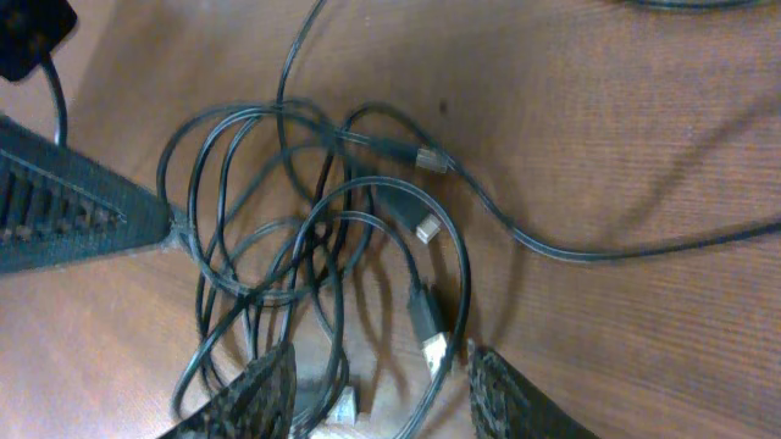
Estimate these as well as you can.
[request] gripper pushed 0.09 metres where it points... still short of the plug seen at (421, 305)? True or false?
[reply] false
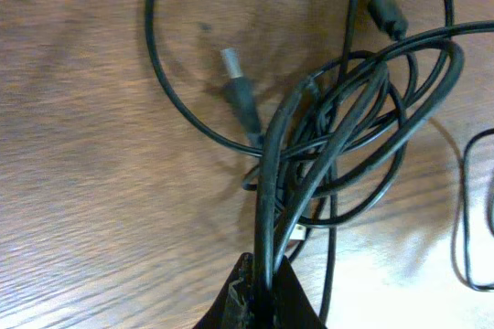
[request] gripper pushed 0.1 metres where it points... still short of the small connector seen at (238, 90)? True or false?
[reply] false
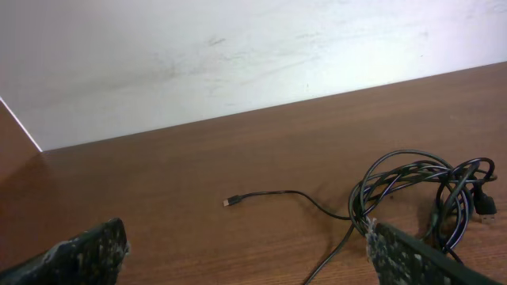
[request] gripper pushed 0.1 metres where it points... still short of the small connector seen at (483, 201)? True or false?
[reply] true
